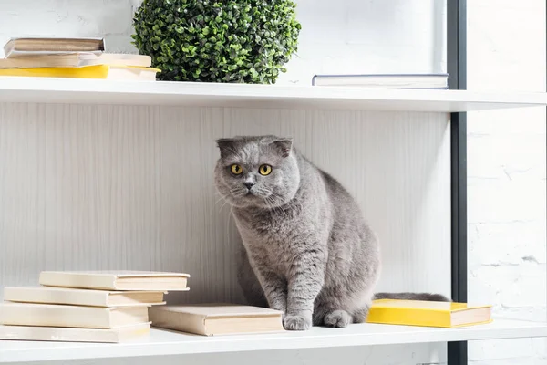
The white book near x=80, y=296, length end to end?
The estimate for the length of the white book near x=80, y=296 is 0.24 meters.
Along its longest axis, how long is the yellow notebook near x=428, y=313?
In the real world, the longest dimension of the yellow notebook near x=428, y=313 is about 0.21 meters.
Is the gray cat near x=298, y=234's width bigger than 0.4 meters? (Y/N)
N
